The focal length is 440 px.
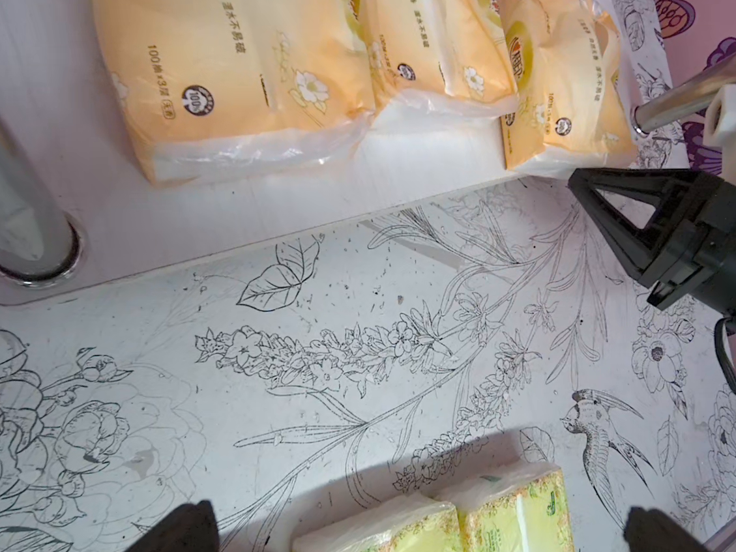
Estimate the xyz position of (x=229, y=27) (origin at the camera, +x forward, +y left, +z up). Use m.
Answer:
(0.185, 0.054, 0.093)

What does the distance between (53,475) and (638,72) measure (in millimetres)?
667

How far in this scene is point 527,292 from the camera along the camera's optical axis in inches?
14.84

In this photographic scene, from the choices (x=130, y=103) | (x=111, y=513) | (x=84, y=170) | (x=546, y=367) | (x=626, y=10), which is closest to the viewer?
(x=130, y=103)

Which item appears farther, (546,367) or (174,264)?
(546,367)

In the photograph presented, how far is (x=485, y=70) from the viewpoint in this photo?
254 mm

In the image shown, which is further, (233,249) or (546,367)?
(546,367)

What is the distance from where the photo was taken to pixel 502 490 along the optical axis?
0.284 m

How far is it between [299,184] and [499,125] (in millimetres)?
158

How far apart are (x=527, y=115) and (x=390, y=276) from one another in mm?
140

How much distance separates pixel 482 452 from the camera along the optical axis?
32.8 cm

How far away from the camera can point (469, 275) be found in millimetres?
353

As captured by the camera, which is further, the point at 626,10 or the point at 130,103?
the point at 626,10

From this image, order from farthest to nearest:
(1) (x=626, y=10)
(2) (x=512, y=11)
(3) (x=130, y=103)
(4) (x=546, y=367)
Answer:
(1) (x=626, y=10)
(4) (x=546, y=367)
(2) (x=512, y=11)
(3) (x=130, y=103)

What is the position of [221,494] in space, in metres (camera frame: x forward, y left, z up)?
(0.253, 0.079, -0.114)

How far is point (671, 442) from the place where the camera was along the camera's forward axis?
428mm

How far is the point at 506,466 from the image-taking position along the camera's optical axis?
0.321 m

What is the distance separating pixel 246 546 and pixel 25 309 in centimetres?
16.1

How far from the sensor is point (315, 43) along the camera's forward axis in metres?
0.203

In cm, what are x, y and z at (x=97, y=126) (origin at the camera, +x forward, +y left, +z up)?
(20.1, 11.1, 5.9)

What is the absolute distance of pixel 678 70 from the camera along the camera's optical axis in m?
0.599

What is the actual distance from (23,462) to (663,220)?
1.191 ft

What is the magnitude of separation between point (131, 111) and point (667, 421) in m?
0.521
